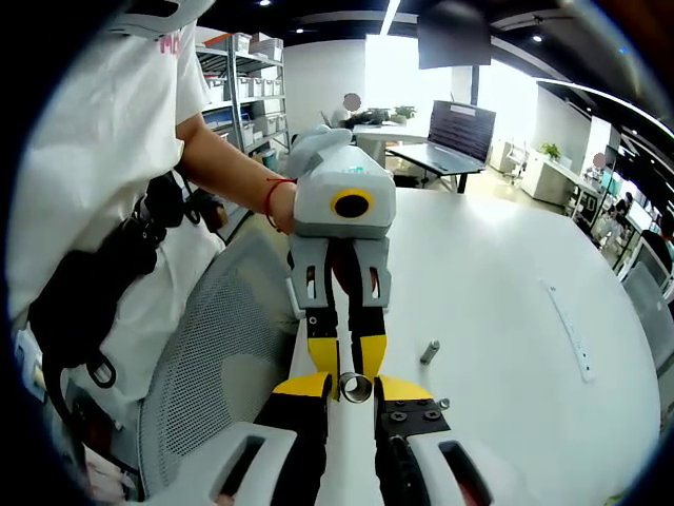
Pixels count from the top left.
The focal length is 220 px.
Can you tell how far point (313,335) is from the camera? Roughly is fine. 15 centimeters
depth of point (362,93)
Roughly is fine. 291 centimeters
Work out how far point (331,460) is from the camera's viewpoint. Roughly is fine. 21 centimeters
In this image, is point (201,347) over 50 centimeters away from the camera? No
